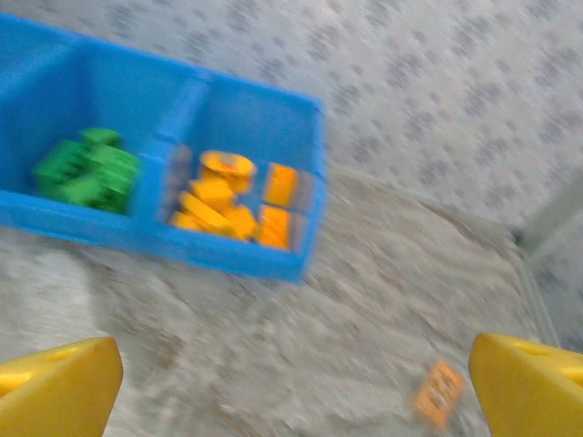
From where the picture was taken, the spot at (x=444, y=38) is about 450 millimeters away.
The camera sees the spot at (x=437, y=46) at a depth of 457 millimeters.
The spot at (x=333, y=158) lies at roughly 590 millimeters from the camera.
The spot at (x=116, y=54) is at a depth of 428 millimeters.
